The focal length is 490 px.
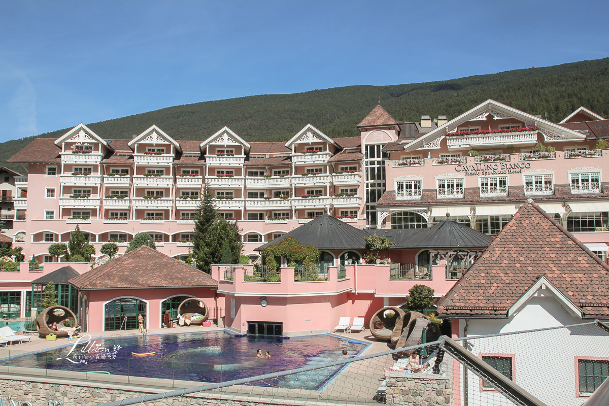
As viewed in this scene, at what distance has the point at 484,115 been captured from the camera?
1980 inches

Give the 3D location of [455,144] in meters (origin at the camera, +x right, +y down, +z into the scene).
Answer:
(15.46, -5.93, 50.50)

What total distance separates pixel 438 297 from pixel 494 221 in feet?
63.5

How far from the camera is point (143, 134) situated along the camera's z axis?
56844 millimetres

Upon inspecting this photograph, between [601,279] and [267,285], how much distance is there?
20.5m

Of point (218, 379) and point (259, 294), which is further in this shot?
point (259, 294)

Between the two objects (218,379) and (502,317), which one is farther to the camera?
(218,379)

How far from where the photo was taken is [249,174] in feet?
199

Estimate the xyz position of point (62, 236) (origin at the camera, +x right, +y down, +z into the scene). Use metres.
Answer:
(-26.80, 3.74, 54.84)

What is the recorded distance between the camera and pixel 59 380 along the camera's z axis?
1897 centimetres

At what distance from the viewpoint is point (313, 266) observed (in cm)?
3234

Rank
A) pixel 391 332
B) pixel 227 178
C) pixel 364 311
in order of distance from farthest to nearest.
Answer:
pixel 227 178 > pixel 364 311 > pixel 391 332

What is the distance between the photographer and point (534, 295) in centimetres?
1179

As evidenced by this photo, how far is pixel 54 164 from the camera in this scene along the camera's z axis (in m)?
58.2

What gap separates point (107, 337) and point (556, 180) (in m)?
39.0

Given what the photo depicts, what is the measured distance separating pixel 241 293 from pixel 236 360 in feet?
24.9

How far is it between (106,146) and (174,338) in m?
36.5

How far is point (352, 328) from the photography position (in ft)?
100

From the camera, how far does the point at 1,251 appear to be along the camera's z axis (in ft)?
173

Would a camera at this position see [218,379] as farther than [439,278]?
No

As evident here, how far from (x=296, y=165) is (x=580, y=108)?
3631cm

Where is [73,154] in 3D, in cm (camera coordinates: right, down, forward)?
(-2683, -568, 5744)

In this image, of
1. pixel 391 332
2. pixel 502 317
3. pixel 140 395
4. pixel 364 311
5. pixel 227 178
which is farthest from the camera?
pixel 227 178
